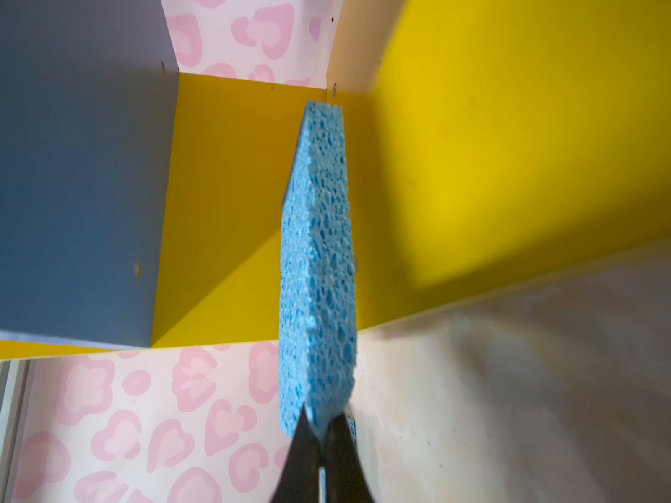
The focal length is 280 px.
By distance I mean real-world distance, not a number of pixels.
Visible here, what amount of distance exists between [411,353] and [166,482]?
0.45 m

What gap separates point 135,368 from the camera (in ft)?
1.32

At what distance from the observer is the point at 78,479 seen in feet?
1.17

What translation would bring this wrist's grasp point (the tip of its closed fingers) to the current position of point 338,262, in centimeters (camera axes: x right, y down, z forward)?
(0.7, -4.8, -0.4)

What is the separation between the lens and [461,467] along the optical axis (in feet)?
0.34

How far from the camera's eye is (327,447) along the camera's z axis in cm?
7.1

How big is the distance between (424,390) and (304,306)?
2.88 inches

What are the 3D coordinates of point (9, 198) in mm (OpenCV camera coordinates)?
(-83, -13, 67)

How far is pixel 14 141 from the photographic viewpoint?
0.07 metres

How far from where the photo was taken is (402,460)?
14.3 cm

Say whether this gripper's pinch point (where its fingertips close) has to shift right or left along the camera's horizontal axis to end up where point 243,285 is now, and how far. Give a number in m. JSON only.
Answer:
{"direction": "left", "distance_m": 0.054}

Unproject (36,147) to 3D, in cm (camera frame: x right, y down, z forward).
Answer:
(-8.5, -2.8, 7.6)

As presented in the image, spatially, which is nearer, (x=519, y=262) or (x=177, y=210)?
(x=519, y=262)

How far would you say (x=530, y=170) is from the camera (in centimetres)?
6.4

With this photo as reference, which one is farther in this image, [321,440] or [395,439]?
[395,439]

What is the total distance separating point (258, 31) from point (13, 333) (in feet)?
1.30

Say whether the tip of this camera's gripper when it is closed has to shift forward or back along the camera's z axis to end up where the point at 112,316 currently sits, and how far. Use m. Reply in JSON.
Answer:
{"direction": "forward", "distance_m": 0.022}

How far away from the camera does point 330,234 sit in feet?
0.30

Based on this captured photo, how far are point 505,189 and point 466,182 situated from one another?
0.044ft

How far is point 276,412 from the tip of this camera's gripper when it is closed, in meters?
0.40

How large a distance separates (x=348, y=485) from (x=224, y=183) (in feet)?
0.60

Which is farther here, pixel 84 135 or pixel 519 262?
pixel 84 135

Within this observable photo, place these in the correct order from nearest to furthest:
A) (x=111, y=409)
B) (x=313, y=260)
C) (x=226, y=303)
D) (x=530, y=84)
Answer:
(x=530, y=84) → (x=313, y=260) → (x=226, y=303) → (x=111, y=409)

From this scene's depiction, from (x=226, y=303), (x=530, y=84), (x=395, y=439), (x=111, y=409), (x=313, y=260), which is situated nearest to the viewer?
(x=530, y=84)

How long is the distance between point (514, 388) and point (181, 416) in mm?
467

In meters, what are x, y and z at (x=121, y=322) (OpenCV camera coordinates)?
(-0.098, 0.031, 0.123)

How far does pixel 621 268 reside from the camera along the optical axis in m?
0.06
